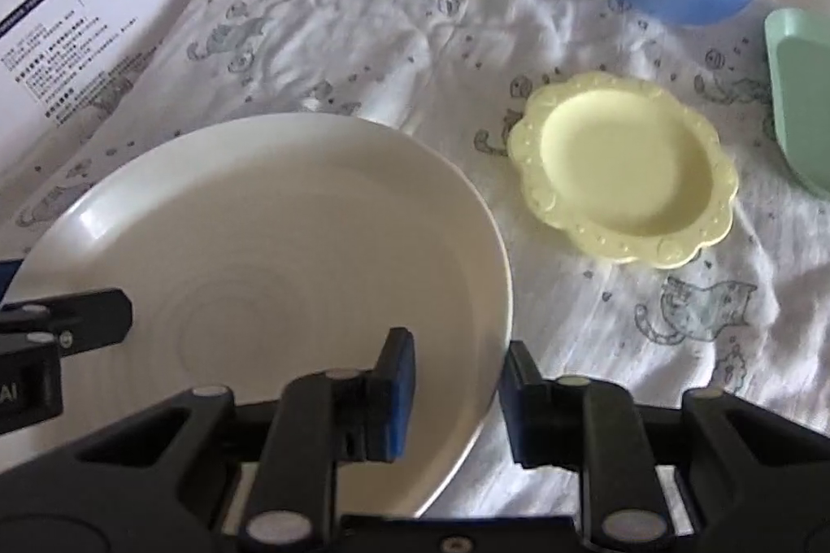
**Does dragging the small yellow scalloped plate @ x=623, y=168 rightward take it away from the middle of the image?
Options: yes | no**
yes

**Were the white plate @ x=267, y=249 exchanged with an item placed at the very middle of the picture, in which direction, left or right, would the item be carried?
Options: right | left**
left

